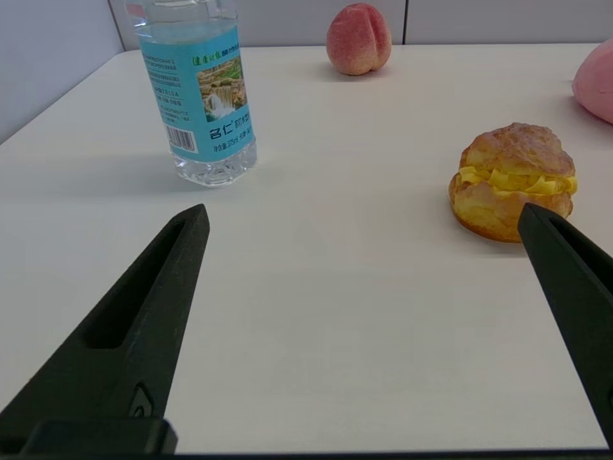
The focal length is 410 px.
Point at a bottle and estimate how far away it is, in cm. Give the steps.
Position in the image: (199, 96)
Endpoints: (154, 95), (244, 82)
Size in the image = sqrt((244 - 154)^2 + (95 - 82)^2) = 91 px
Physical size: about 6.2 cm
Depth = focal length * physical size / size in the image = 410 * 6.2 / 91 = 27.9 cm
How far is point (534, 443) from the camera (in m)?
0.170
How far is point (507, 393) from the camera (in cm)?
18.7
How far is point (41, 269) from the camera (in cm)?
25.5
